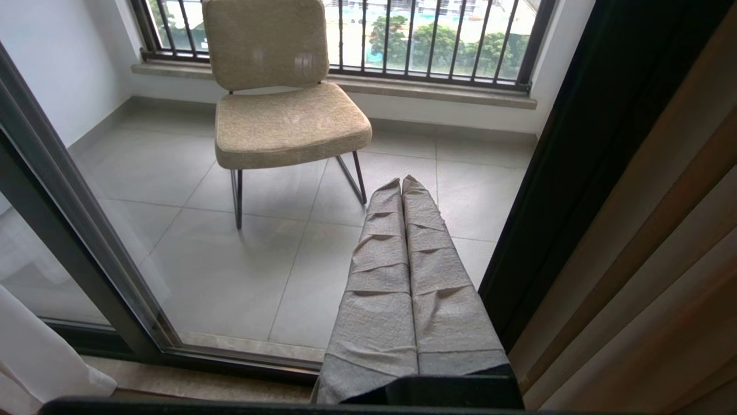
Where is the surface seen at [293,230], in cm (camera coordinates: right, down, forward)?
(-33.5, 6.4, 154.8)

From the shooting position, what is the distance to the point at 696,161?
412mm

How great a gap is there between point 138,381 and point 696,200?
137.0 centimetres

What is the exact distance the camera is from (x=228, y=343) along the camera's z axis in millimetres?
1219

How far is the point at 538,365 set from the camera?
707 mm

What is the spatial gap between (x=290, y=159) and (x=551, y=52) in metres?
1.256

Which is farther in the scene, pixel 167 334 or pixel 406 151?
pixel 406 151

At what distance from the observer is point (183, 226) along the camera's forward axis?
5.032ft

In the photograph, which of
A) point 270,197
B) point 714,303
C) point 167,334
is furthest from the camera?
point 270,197

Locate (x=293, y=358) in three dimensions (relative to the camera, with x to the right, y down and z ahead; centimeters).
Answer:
(-24.8, 43.6, 114.5)

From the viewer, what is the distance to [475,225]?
158.2 centimetres

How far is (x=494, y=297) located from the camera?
722 millimetres

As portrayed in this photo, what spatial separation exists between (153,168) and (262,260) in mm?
793

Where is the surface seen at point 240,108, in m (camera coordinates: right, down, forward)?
(-0.542, -0.428, 1.505)

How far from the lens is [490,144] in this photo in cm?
196.5

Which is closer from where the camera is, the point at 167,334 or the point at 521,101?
the point at 167,334

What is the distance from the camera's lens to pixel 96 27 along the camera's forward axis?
1.791 metres

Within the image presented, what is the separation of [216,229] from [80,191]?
784 mm

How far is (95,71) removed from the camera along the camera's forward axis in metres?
1.823

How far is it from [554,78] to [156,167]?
1.898 m

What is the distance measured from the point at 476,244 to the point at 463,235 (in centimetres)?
6.3

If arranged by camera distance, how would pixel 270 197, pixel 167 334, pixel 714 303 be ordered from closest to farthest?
pixel 714 303, pixel 167 334, pixel 270 197

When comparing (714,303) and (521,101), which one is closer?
(714,303)
